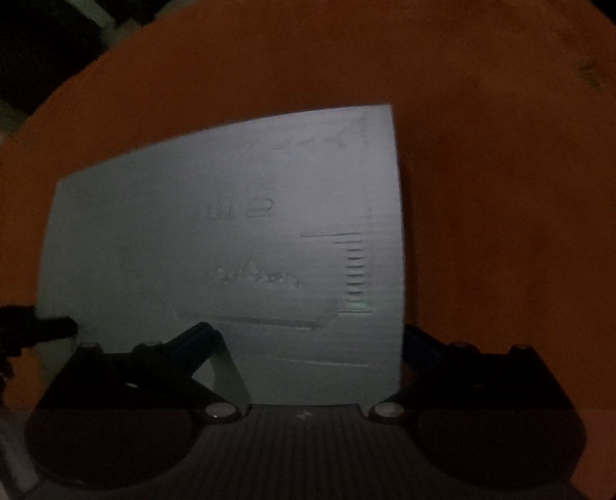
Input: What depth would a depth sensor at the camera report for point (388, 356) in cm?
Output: 10.0
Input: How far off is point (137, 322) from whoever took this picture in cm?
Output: 13.4
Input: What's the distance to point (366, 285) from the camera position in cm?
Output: 10.1
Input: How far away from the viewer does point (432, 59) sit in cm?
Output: 12.5
